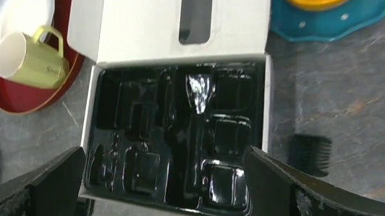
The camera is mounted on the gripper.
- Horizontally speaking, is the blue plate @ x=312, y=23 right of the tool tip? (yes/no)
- yes
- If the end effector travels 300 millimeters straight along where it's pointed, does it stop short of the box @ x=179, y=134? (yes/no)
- no
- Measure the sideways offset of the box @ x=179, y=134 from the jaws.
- 2.0 centimeters to the right
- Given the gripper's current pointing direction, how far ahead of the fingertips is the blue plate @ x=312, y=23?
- 24.7 centimeters
